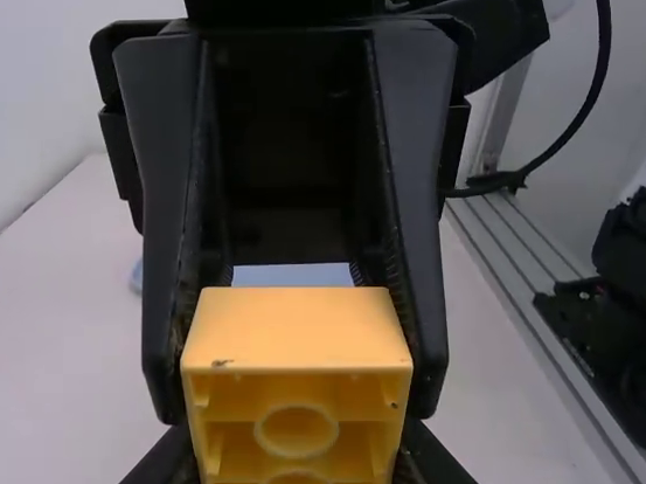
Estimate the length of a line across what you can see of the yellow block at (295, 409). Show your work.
Real size ≈ 3.1 cm
Endpoints: (186, 409), (404, 409)
Size in the image = 404 - 186 = 218 px
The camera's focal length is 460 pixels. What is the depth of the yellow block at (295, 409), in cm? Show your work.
Distance from the camera = focal length · real size / size in the image = 460 · 3.1 / 218 = 6.5 cm
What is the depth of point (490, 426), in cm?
41.6
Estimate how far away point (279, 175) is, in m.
0.129
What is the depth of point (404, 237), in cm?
7.3
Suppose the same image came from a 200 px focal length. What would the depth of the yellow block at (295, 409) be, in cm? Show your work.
Distance from the camera = focal length · real size / size in the image = 200 · 3.1 / 218 = 2.8 cm
